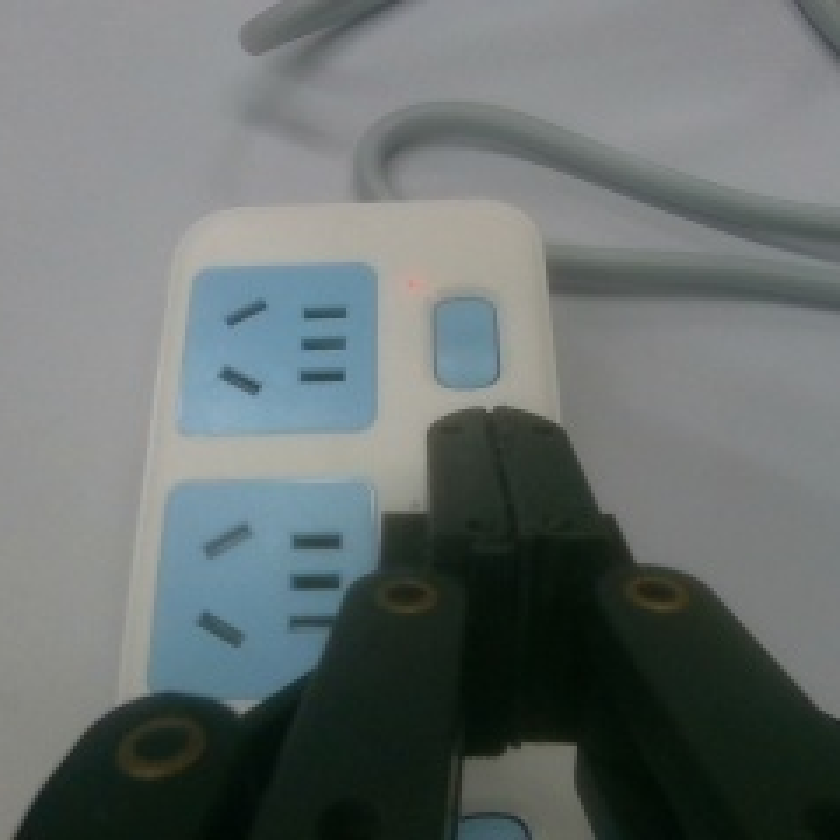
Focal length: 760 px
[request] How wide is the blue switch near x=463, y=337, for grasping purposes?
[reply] It measures about 11 millimeters.
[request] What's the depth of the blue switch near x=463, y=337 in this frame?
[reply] It's about 135 millimeters away.
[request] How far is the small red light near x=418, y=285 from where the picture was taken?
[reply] That's 139 millimeters.
